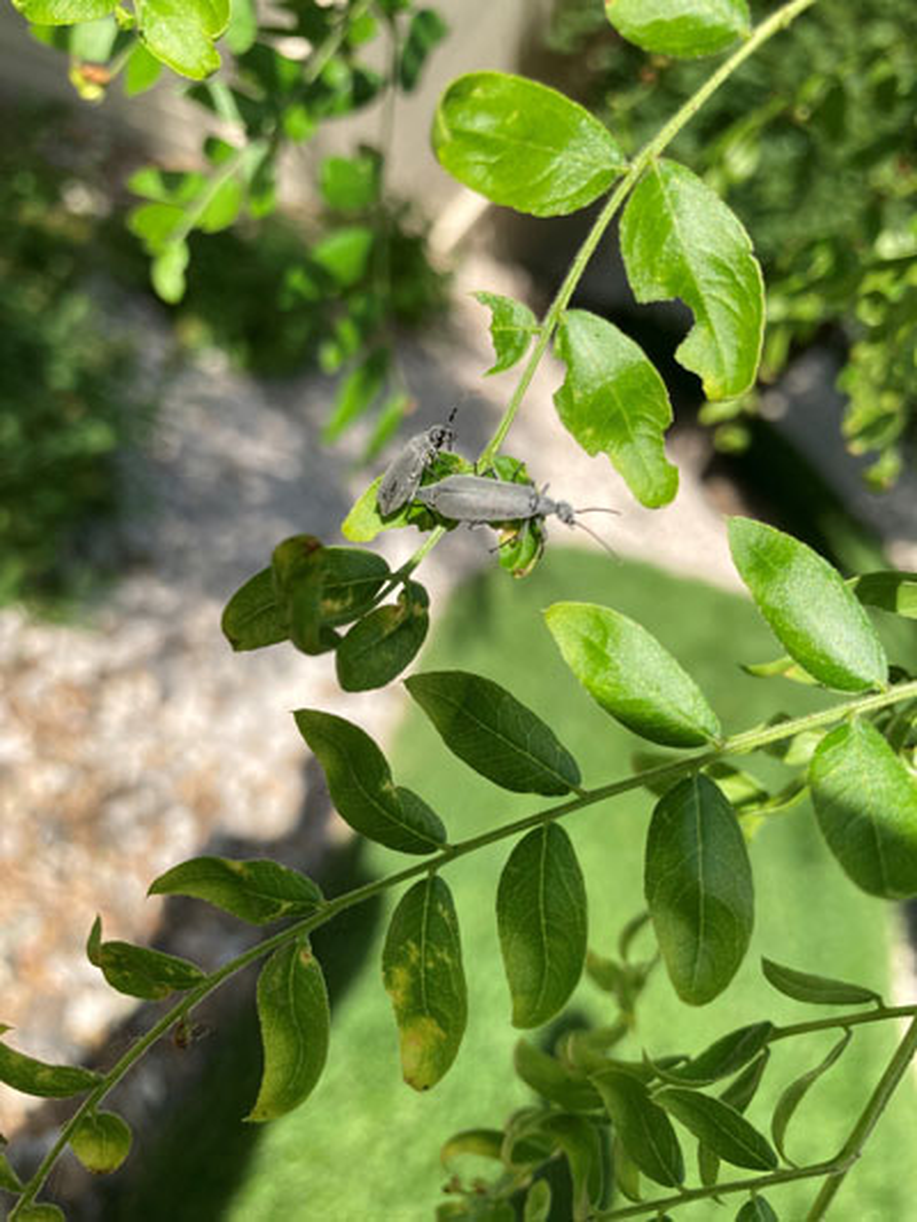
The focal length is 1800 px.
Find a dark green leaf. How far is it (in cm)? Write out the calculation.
Location: (698, 273)
Edges: (654, 166), (746, 390)
Apparent size = √((746 − 654)² + (390 − 166)²) = 242 px
Physical size ≈ 2.3 cm
Depth = focal length × physical size ÷ apparent size = 1800 × 2.3 ÷ 242 = 17.1 cm
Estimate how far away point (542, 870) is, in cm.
16.5
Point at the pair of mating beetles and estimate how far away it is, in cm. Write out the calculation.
Location: (466, 489)
Edges: (388, 468), (613, 512)
Apparent size = √((613 − 388)² + (512 − 468)²) = 229 px
Physical size ≈ 2.2 cm
Depth = focal length × physical size ÷ apparent size = 1800 × 2.2 ÷ 229 = 17.3 cm
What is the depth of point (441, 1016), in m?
0.162
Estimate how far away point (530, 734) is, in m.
0.168
